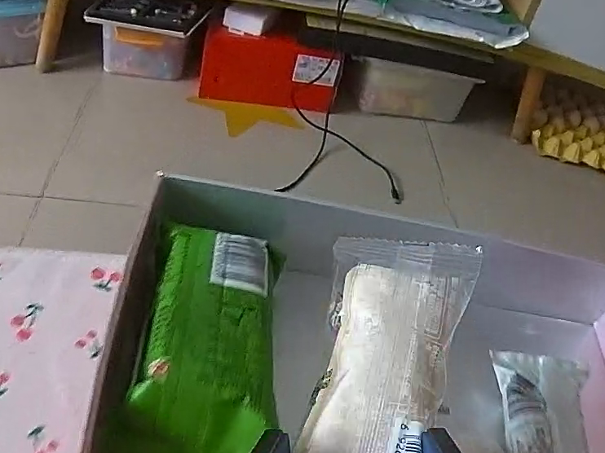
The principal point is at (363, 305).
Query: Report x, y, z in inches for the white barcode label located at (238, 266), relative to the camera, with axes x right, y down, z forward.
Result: [-1.7, -0.5, 8.7]
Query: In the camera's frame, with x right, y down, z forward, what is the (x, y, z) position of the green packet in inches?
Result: [-1.9, 1.2, 7.2]
